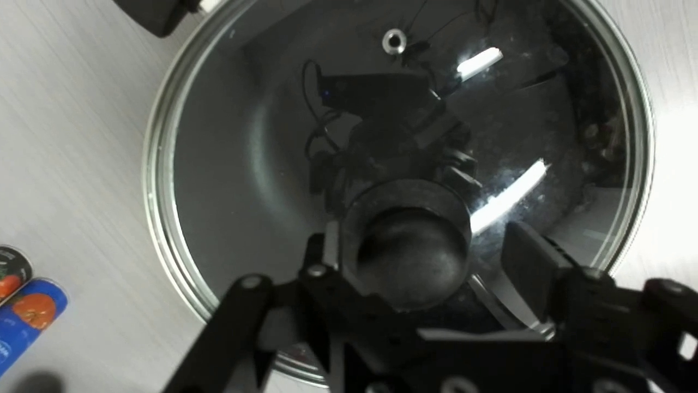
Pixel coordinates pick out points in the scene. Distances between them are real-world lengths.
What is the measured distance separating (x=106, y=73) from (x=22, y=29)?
2.48 inches

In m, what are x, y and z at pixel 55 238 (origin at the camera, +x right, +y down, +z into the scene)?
(-0.265, 0.036, 0.359)

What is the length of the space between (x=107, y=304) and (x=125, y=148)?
0.543 ft

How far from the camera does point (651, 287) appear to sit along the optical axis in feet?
0.378

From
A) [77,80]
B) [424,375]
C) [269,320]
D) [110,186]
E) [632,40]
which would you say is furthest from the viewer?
[110,186]

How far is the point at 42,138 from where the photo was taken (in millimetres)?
322

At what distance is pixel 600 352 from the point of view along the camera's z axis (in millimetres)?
84

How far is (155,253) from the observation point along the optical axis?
1.183 feet

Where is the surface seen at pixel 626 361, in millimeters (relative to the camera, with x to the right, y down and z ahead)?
(56, 33, 82)

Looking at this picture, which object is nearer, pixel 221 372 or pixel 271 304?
pixel 221 372

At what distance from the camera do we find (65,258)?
367 mm

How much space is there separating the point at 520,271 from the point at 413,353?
8.6 cm

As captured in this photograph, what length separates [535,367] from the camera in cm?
8.9

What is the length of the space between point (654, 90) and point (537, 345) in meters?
0.281

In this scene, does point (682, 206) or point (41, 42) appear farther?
point (682, 206)

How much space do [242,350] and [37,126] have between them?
13.11 inches

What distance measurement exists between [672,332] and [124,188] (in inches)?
14.26

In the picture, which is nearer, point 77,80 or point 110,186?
point 77,80

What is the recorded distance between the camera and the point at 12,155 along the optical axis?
32.9 cm

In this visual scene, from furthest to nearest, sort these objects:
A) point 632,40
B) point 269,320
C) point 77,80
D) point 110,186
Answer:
point 110,186 > point 77,80 > point 632,40 > point 269,320

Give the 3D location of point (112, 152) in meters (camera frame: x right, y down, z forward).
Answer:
(-0.193, -0.037, 0.324)

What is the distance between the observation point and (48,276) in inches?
14.80

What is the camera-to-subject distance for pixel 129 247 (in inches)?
14.15
